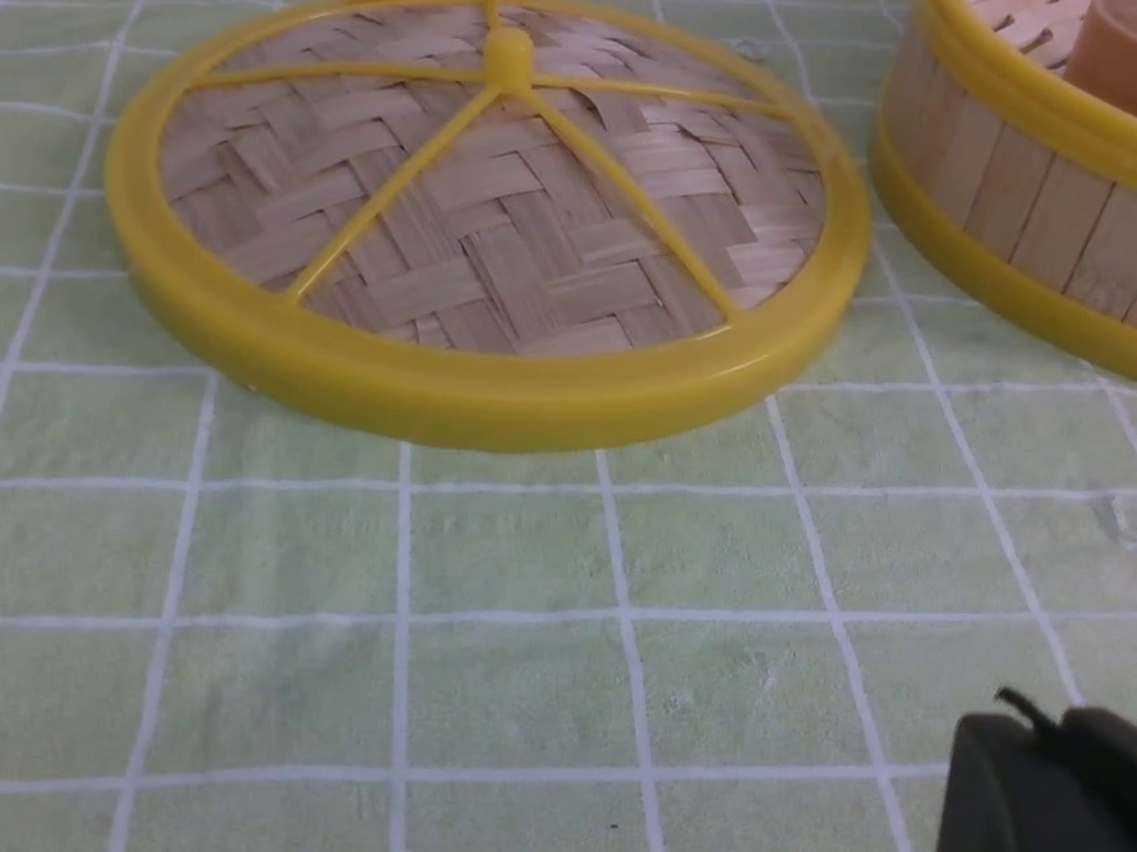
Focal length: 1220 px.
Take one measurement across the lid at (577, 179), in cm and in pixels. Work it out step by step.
Actual size ≈ 18.8 cm
Edges: (162, 179), (820, 179)
Size in the image = 820 - 162 = 658 px
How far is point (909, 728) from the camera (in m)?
0.252
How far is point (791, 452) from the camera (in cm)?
30.7
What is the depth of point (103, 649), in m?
0.244
